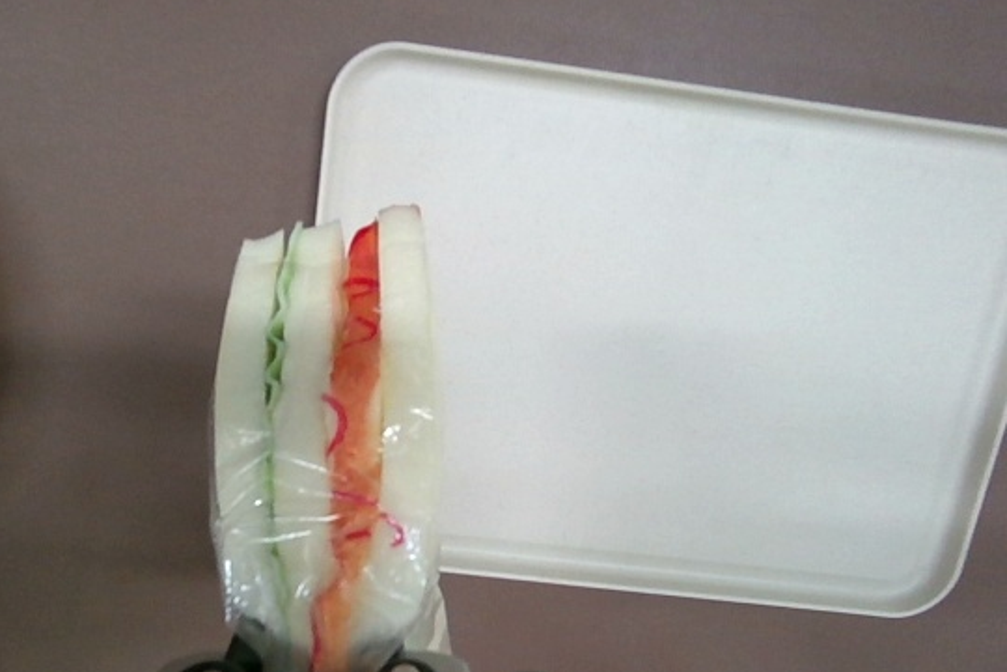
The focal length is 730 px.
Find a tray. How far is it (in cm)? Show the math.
Pixel: (722, 305)
Endpoints: (630, 589), (685, 84)
Apparent size = √((685 - 630)² + (589 - 84)²) = 508 px
Physical size ≈ 27.3 cm
Depth = focal length · physical size / apparent size = 730 · 27.3 / 508 = 39.2 cm
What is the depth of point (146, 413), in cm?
39.2
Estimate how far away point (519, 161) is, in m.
0.366
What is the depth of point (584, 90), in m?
0.359
